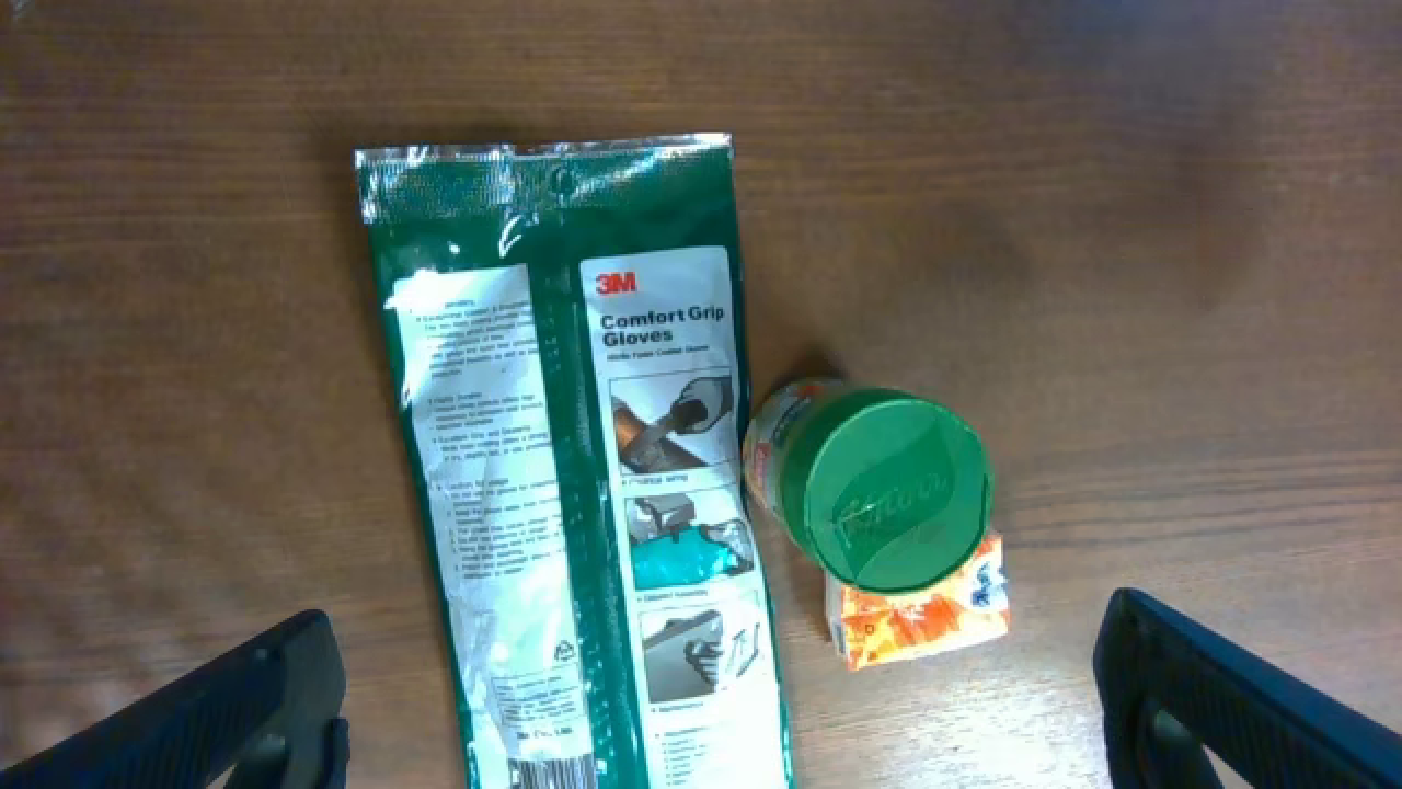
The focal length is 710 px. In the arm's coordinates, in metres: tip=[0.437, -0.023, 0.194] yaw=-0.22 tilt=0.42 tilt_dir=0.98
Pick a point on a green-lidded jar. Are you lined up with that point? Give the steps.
Green-lidded jar: at (868, 470)
Going straight down, the gripper lands at: (621, 449)
Gap right in the picture ≈ 0.073 m
Gap up in the picture ≈ 0.002 m
Picture right, in the arm's axes = (cos(yaw), sin(yaw)) = (cos(-0.22), sin(-0.22)) = (0.976, -0.218)
Picture up, in the arm's axes = (-sin(yaw), cos(yaw)) = (0.218, 0.976)
Move = gap right × picture right + gap up × picture up = 0.073 × (0.976, -0.218) + 0.002 × (0.218, 0.976) = (0.072, -0.014) m
Goal = tip + move = (0.437, -0.023) + (0.072, -0.014) = (0.509, -0.037) m
Length of the move = √(0.072² + (-0.014)²) = 0.073 m
Lined up (within 0.02 m)? 0.073 ≥ 0.02, so no
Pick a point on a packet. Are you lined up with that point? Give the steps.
Packet: at (557, 250)
Going straight down, the gripper lands at: (621, 449)
Gap right in the picture ≈ -0.025 m
Gap up in the picture ≈ 0.076 m
Picture right, in the arm's axes = (cos(yaw), sin(yaw)) = (cos(-0.22), sin(-0.22)) = (0.976, -0.218)
Picture up, in the arm's axes = (-sin(yaw), cos(yaw)) = (0.218, 0.976)
Move = gap right × picture right + gap up × picture up = -0.025 × (0.976, -0.218) + 0.076 × (0.218, 0.976) = (-0.008, 0.080) m
Goal = tip + move = (0.437, -0.023) + (-0.008, 0.080) = (0.429, 0.057) m
Length of the move = √((-0.008)² + 0.080²) = 0.080 m
Lined up (within 0.02 m)? 0.080 ≥ 0.02, so no
